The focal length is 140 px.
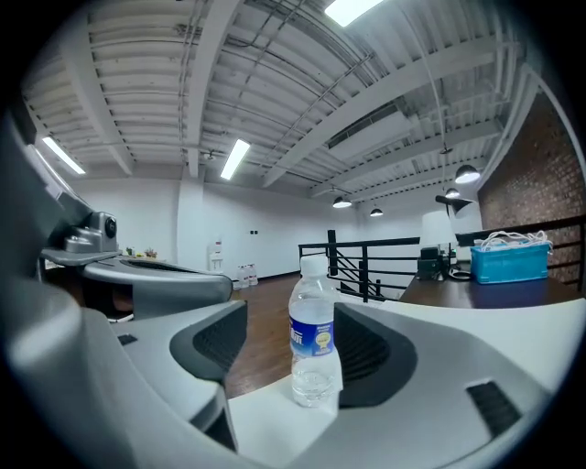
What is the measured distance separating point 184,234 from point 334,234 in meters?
3.420

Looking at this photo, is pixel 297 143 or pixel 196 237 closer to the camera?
pixel 297 143

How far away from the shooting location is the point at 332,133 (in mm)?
1707

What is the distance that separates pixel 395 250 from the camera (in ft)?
13.340

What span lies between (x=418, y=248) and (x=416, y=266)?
56.3 centimetres

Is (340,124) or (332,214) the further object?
(332,214)

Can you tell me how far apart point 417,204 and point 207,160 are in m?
6.119

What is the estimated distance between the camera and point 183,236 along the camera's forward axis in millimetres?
2447

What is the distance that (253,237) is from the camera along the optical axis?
3.369 metres

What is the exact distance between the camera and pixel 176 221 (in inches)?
98.34

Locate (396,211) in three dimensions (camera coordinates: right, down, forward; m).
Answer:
(3.725, -0.807, 4.188)

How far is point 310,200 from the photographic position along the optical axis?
4437 mm

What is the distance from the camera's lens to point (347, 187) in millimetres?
4331

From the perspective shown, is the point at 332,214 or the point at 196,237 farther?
the point at 332,214

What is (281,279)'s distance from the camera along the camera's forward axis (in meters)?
3.614

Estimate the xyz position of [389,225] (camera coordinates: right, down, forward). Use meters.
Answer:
(3.554, -0.293, 4.421)

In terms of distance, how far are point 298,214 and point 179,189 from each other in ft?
10.505
